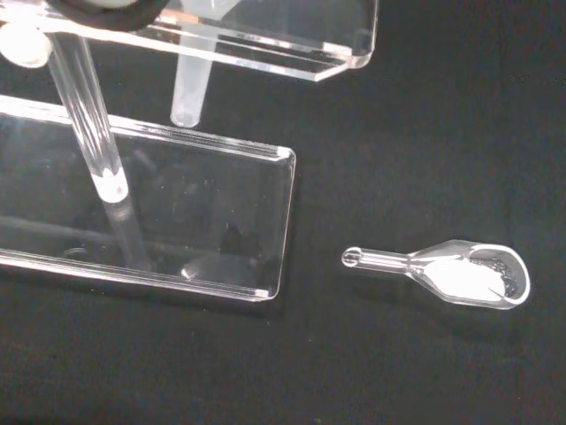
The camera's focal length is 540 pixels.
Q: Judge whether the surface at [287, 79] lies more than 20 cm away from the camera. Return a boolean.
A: true
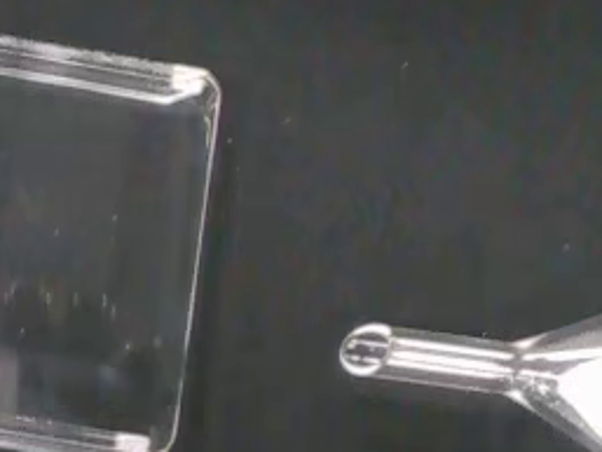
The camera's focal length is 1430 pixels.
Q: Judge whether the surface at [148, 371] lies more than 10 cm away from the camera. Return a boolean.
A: true
